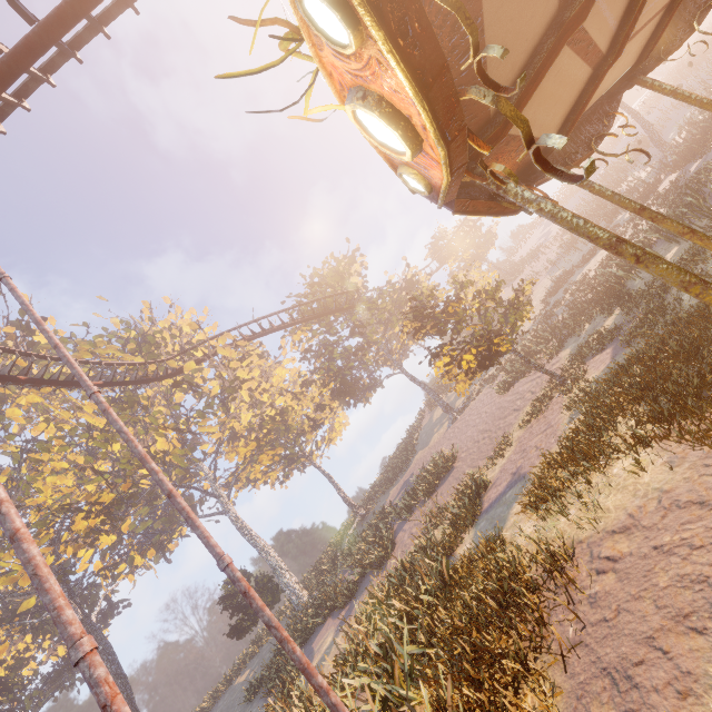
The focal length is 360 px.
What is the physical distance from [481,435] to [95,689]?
1983 cm

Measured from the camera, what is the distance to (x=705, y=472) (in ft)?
17.1

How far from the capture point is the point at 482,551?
798cm

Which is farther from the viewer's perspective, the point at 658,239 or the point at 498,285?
the point at 658,239

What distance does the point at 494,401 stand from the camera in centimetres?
2341

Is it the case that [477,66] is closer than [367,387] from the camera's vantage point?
Yes

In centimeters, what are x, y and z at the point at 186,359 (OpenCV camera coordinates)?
(-1778, 41, 3731)

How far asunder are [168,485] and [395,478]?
31.9m

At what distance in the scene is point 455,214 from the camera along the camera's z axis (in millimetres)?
2691

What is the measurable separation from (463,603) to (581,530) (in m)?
3.02

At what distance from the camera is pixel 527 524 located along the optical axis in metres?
7.93

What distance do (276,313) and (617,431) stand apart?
2508 centimetres

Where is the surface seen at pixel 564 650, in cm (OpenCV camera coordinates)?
(272, 384, 464)

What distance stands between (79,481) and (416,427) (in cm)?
3314

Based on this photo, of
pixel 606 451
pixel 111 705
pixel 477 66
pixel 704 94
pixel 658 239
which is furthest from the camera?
pixel 704 94

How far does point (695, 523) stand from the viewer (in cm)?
457

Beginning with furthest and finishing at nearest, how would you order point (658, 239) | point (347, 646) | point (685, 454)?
point (658, 239) → point (347, 646) → point (685, 454)

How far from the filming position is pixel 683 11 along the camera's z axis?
166 inches

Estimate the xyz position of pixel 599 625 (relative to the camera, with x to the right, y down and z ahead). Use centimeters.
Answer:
(306, 339, 448)

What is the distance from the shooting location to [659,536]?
485 centimetres

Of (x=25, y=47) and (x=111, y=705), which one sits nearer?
(x=111, y=705)

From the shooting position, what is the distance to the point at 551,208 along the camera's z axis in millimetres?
2197

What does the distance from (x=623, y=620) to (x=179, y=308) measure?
139ft
